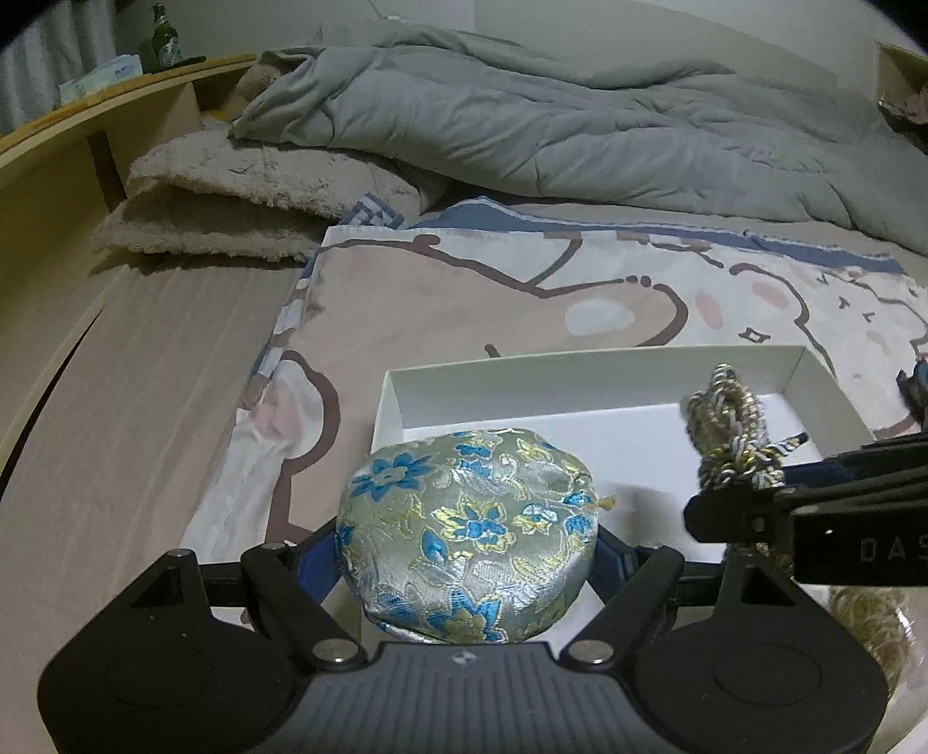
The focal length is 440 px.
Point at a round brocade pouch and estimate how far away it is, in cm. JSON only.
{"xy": [468, 536], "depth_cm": 11.1}
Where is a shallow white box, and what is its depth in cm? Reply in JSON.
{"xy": [521, 383], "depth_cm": 26.5}
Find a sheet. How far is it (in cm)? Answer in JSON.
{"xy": [493, 303], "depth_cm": 37.1}
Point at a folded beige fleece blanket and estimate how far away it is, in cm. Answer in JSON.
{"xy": [250, 198], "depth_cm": 41.6}
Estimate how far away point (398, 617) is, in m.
0.099
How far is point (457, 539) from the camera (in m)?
0.111
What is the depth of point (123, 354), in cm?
36.1
